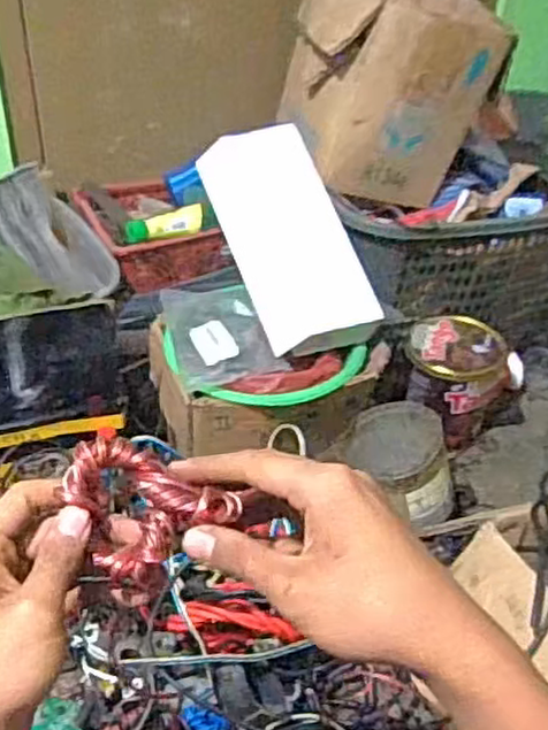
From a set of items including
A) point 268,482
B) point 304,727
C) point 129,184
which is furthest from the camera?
point 129,184

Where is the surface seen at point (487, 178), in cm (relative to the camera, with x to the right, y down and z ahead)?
(30.6, -26.2, 130.3)

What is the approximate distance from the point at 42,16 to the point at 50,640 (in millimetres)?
1084

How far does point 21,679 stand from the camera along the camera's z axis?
0.329 m

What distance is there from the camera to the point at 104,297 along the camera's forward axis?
43.78 inches

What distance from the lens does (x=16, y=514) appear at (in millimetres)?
381

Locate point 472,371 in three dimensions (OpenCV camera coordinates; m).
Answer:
(0.276, 0.020, 1.200)

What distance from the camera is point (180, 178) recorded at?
4.298 feet

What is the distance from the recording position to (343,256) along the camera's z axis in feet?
3.709

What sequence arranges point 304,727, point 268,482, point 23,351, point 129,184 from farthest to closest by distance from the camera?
point 129,184 → point 23,351 → point 304,727 → point 268,482

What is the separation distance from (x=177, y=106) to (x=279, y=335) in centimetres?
47.3

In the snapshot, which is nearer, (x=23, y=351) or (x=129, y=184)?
(x=23, y=351)

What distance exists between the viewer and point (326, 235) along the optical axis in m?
1.144

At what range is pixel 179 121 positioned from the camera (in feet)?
4.491

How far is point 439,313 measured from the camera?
1.274 meters

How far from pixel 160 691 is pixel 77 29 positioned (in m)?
0.952

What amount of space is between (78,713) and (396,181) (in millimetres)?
832

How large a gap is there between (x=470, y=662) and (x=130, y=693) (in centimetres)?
60.5

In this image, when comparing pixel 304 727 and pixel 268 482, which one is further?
pixel 304 727

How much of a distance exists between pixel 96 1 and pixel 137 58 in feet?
0.320

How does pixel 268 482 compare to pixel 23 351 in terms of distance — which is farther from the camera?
pixel 23 351

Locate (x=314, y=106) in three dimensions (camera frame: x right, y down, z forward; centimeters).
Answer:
(4.8, -35.1, 121.8)

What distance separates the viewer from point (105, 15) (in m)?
1.255
